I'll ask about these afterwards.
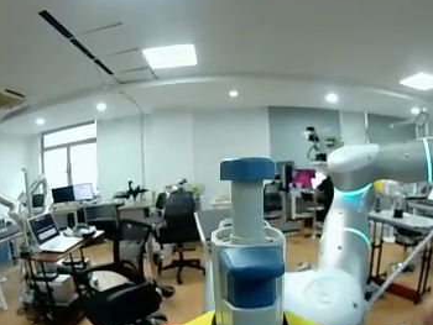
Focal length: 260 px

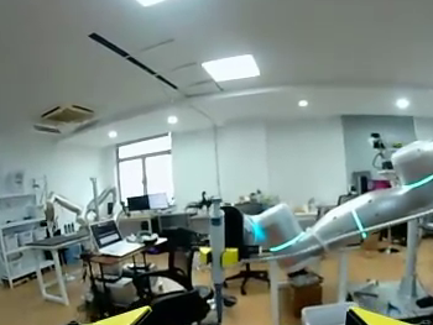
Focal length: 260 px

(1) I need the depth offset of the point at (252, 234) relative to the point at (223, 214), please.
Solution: 20 cm.
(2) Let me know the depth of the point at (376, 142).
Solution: 189 cm.
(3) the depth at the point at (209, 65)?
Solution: 288 cm.
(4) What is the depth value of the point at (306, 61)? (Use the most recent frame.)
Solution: 292 cm.
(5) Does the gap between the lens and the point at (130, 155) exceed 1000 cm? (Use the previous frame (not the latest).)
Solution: No.
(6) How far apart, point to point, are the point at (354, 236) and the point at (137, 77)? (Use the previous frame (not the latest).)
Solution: 375 cm.
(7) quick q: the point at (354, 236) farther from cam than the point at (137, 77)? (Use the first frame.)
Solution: No.
